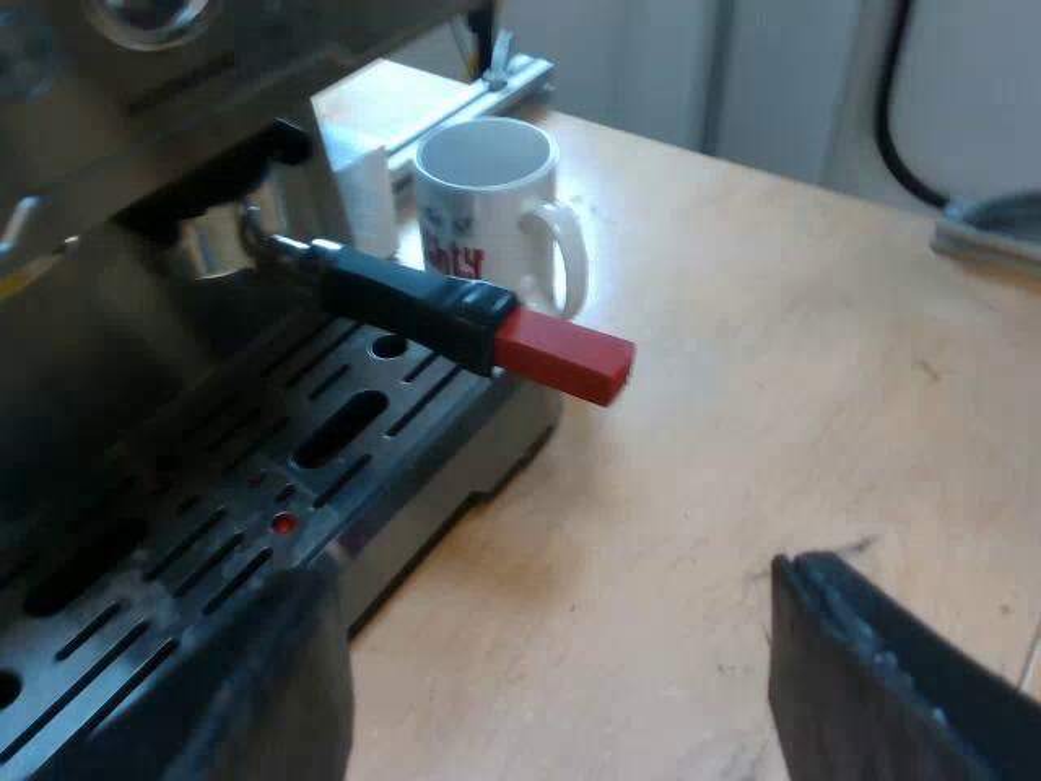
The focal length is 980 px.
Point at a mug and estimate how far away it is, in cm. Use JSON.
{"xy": [493, 218], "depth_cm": 53.3}
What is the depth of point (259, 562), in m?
0.39
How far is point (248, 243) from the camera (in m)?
0.37
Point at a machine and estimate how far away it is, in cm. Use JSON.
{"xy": [233, 459], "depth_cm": 43.3}
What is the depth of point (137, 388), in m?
0.44
